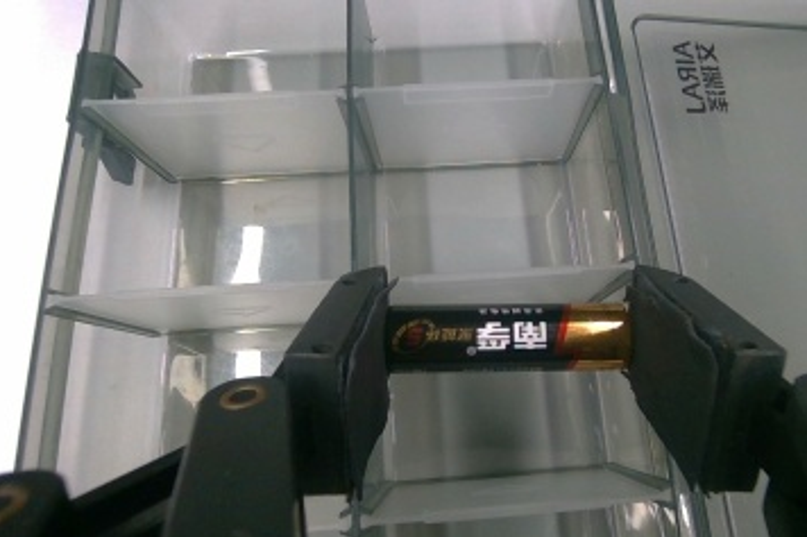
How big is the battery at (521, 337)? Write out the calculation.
Physical size: about 4.2 cm
Opposite edges: (386, 339), (628, 336)
Apparent size = sqrt((628 - 386)^2 + (339 - 336)^2) = 242 px
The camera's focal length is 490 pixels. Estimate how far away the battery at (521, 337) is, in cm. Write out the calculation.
Distance from the camera = focal length * physical size / apparent size = 490 * 4.2 / 242 = 8.5 cm
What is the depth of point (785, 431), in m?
0.06
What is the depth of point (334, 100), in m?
0.12
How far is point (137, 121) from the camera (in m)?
0.12
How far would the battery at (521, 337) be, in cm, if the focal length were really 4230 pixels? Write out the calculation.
Distance from the camera = focal length * physical size / apparent size = 4230 * 4.2 / 242 = 73.4 cm
